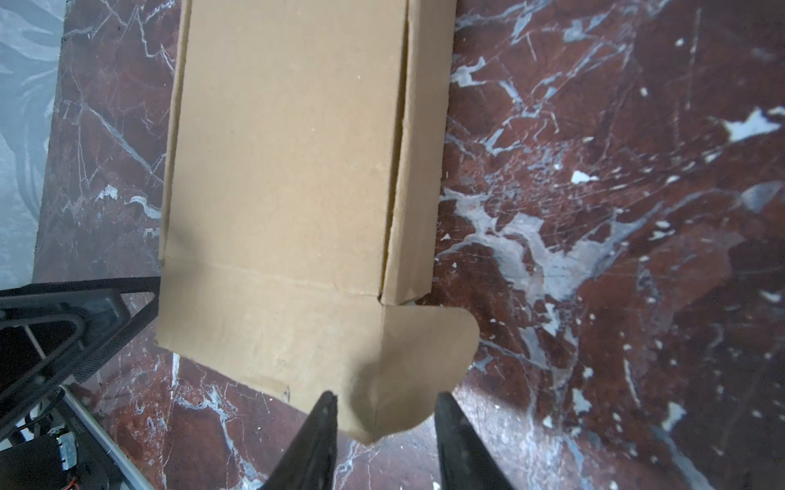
how far to strafe and how far to raise or lower to aim at the cardboard @ (309, 99)
=> Left by 2.9 cm, up by 8.7 cm
How much approach distance remains between the fingertips and the cardboard @ (309, 99)?
=> 7.1 cm
